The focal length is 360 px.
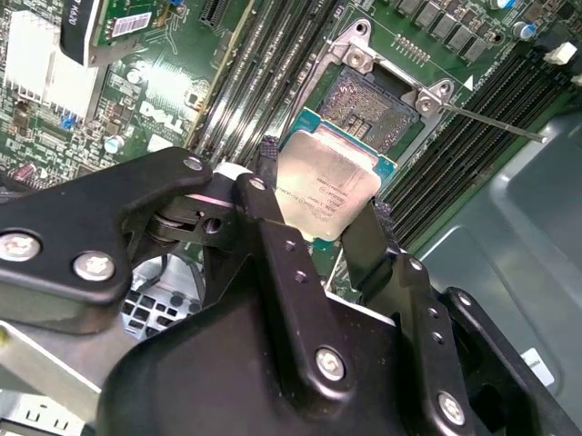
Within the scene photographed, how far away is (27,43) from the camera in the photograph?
182 mm

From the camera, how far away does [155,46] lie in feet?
0.621

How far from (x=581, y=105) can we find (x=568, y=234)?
7.6cm

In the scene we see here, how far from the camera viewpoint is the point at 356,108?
0.201 m

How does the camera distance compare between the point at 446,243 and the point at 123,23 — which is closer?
the point at 123,23

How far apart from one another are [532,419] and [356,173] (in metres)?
0.093

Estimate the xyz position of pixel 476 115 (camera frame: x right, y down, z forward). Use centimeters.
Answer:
(9.1, -4.9, 17.5)

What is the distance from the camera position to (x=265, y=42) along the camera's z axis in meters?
0.184

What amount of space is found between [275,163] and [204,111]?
0.305 ft

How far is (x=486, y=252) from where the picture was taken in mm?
203

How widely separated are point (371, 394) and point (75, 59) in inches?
5.74

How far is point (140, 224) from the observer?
87 mm

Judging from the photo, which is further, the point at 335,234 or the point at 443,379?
the point at 335,234

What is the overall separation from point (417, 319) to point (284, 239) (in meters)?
0.038

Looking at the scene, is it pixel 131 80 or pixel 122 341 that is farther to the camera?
pixel 131 80

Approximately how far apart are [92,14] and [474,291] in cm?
21.5

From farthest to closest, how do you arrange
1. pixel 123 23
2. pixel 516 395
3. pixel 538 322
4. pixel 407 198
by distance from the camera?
pixel 407 198 → pixel 538 322 → pixel 123 23 → pixel 516 395

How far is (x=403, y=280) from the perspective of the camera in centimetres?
10.9

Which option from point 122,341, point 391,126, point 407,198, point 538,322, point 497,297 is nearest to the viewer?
point 122,341

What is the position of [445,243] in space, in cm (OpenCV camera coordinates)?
(10.2, 1.8, 23.7)

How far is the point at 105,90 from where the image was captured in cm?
20.3

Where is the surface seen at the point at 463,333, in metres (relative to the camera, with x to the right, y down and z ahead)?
(0.050, 0.034, 0.104)

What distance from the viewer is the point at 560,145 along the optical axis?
19.4cm
